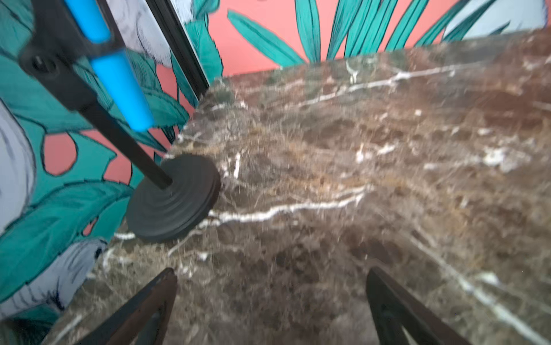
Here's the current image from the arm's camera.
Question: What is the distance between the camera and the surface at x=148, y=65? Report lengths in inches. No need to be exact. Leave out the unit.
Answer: 14

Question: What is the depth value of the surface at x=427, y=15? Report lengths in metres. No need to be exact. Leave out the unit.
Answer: 0.31

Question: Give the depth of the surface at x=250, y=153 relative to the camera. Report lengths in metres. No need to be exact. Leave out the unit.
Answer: 0.26

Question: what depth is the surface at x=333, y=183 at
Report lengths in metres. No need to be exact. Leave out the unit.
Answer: 0.20

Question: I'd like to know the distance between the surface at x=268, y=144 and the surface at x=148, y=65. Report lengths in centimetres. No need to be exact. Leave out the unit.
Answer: 27

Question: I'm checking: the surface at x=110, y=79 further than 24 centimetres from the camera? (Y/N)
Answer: N.

